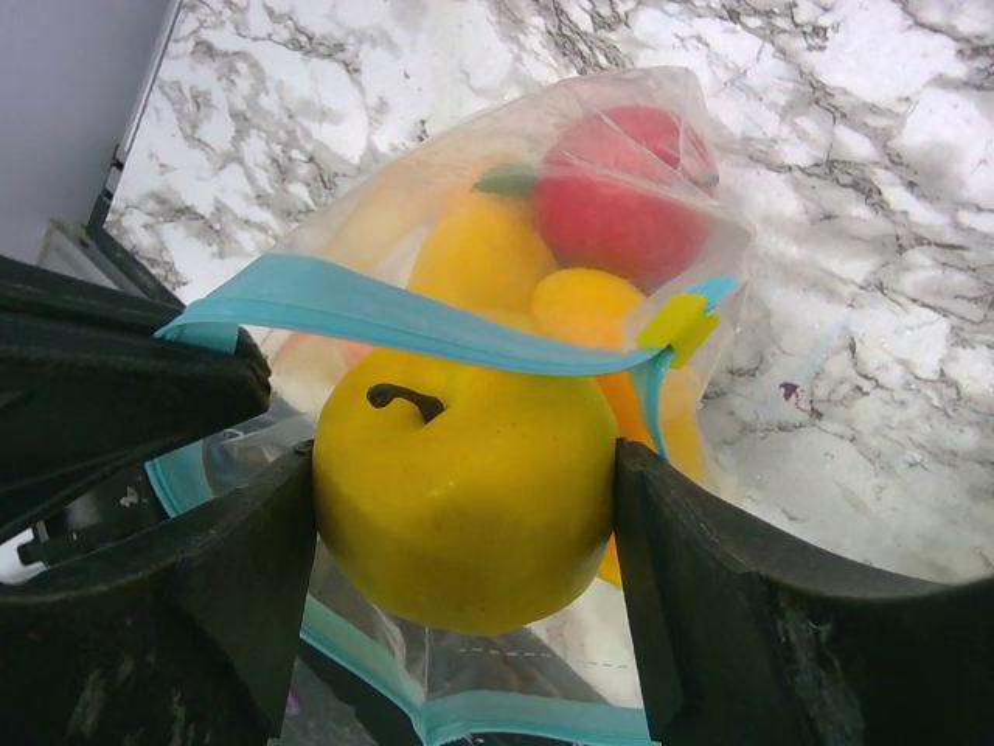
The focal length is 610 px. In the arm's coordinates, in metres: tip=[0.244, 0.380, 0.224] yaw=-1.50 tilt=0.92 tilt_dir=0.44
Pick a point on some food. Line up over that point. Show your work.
Food: pixel (463, 477)
Going straight down, the gripper lands at: (477, 457)
Error right in the picture ≈ 0.012 m (measured parallel to the ground, though from here the point appears left of the landing spot)
Error up in the picture ≈ 0.002 m
Picture right, in the arm's axes = (cos(yaw), sin(yaw)) = (cos(-1.50), sin(-1.50)) = (0.071, -0.997)
Picture up, in the arm's axes = (-sin(yaw), cos(yaw)) = (0.997, 0.071)
Move = error right × picture right + error up × picture up = 0.012 × (0.071, -0.997) + 0.002 × (0.997, 0.071) = (0.003, -0.012) m
Target = tip + move = (0.244, 0.380) + (0.003, -0.012) = (0.247, 0.368) m
Distance to move = √(0.003² + (-0.012)²) = 0.012 m
Lined up already (within 0.02 m)? 0.012 < 0.02, so yes
